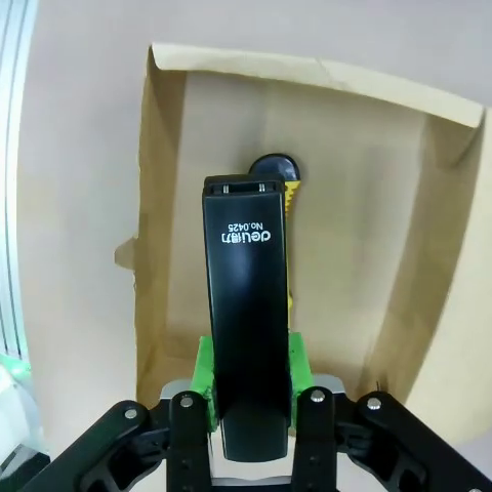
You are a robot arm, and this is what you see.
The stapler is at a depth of 4.6 in.
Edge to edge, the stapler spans 1.0 in.
